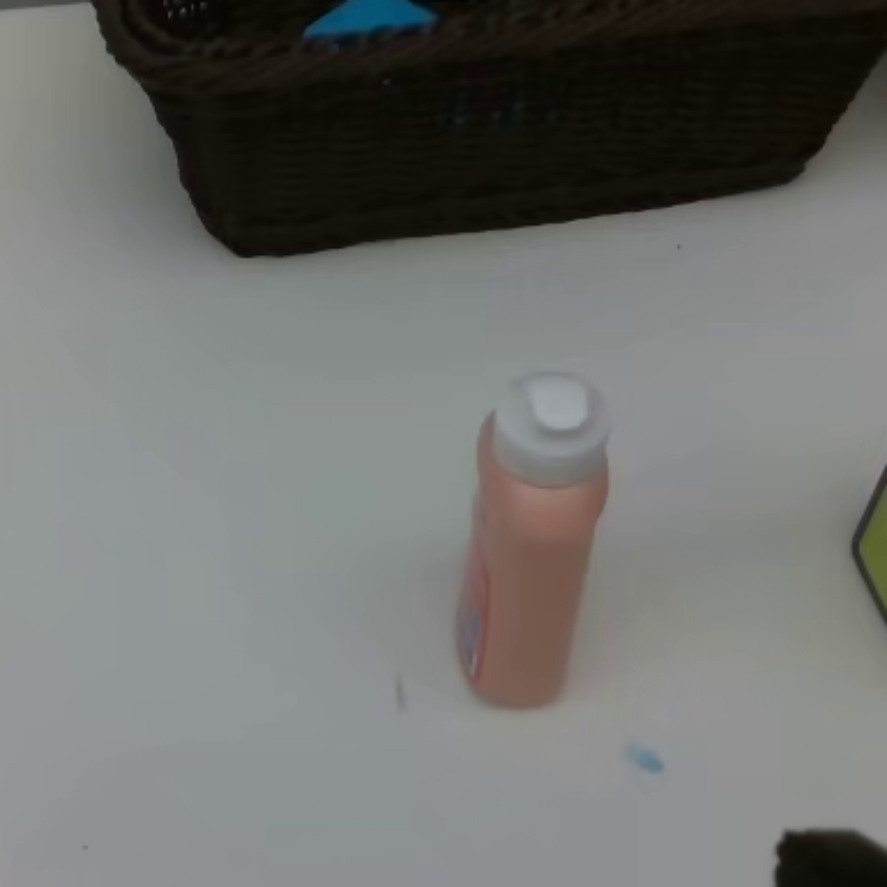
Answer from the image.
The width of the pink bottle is 3 centimetres.
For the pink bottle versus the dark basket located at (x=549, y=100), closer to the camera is the pink bottle.
